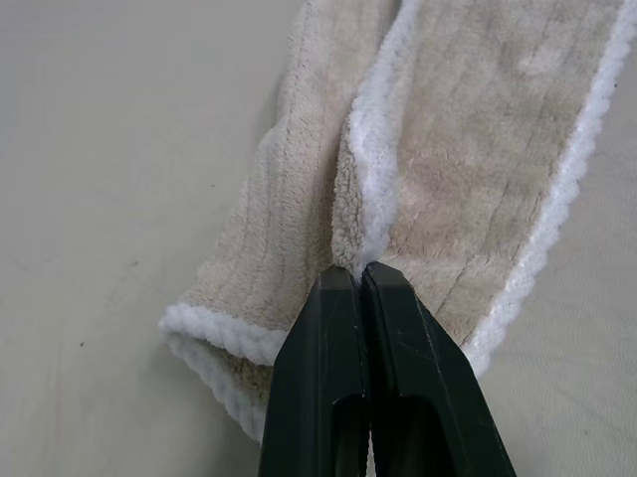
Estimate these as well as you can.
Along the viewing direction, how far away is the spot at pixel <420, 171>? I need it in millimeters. 127 mm
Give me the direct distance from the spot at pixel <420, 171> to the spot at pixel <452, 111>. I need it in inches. 1.2 in
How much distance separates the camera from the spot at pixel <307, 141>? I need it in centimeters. 12.5 cm
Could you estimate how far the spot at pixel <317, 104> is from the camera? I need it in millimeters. 133 mm
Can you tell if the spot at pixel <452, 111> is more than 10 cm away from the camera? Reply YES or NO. YES
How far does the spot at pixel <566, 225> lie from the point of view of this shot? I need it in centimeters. 12.5 cm
